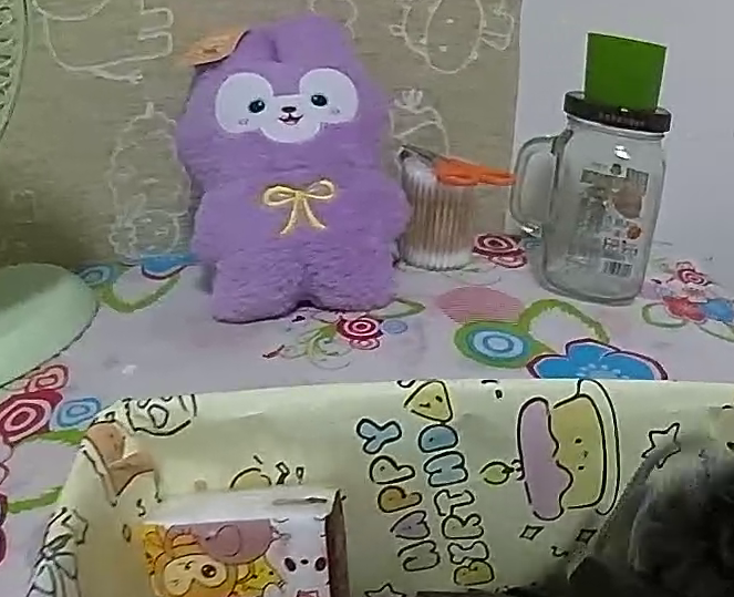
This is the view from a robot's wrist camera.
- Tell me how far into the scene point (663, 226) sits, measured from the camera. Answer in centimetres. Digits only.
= 61.3
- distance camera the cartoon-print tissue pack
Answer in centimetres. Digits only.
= 15.7
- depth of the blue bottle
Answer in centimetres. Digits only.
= blue bottle not found
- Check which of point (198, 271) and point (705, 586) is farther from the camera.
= point (198, 271)
